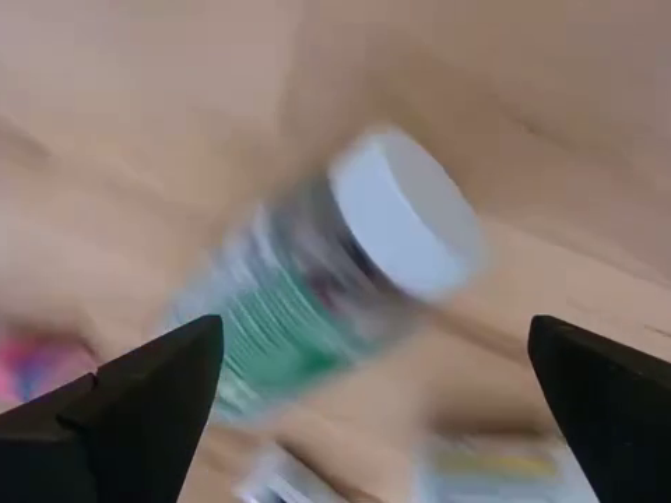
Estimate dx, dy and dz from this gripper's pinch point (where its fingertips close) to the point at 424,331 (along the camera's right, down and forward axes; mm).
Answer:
(27, 16, 88)

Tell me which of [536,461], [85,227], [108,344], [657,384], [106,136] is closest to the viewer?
[657,384]

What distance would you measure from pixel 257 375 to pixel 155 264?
0.103m

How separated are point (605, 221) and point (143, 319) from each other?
22.5 centimetres

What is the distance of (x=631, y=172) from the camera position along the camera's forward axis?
0.145 metres

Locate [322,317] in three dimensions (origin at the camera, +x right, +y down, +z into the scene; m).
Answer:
(-0.004, 0.020, 0.135)

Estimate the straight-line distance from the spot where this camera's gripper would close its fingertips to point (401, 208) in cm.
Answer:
3.2

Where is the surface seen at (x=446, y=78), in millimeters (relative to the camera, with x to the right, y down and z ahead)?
(36, -56, 148)

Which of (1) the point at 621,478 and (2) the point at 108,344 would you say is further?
(2) the point at 108,344

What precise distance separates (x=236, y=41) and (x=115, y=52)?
54mm

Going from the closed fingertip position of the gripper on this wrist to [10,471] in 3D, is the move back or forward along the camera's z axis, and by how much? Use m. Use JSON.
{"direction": "back", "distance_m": 0.062}

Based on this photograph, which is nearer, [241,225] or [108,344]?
[241,225]

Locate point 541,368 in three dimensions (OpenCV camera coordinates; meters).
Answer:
(0.046, 0.026, 0.101)

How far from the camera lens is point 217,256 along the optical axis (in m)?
0.211

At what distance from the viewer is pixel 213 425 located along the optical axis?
0.275 metres

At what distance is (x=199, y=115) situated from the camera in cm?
18.1

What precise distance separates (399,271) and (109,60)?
0.482 feet

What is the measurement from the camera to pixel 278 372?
15.1 centimetres

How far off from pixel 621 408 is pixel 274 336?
9.4cm

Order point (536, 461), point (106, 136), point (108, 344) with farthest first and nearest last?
point (108, 344)
point (106, 136)
point (536, 461)

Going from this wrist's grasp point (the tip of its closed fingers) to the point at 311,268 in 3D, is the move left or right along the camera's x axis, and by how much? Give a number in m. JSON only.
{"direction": "left", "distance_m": 0.018}

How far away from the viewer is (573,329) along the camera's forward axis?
0.314 feet

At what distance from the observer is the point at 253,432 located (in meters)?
0.266

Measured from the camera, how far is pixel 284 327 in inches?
5.49

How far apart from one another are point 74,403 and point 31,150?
0.200m

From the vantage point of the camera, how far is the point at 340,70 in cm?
15.7

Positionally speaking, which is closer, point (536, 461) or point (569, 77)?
point (569, 77)
